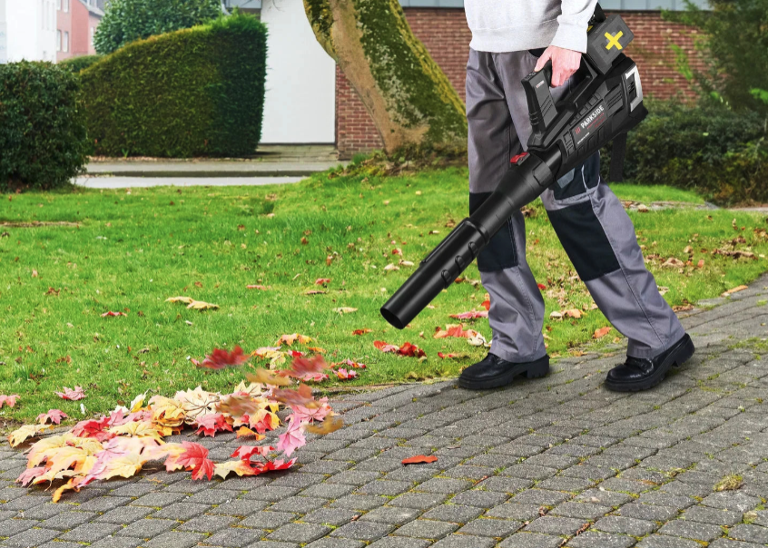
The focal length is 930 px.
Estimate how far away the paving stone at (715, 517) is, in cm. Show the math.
Opposite edges: (685, 511), (740, 520)
True span ≈ 15.4 cm
Span in the image = sqrt((740 - 685)^2 + (520 - 511)^2) = 56 px
Depth = focal length * true span / span in the image = 930 * 15.4 / 56 = 255.8 cm
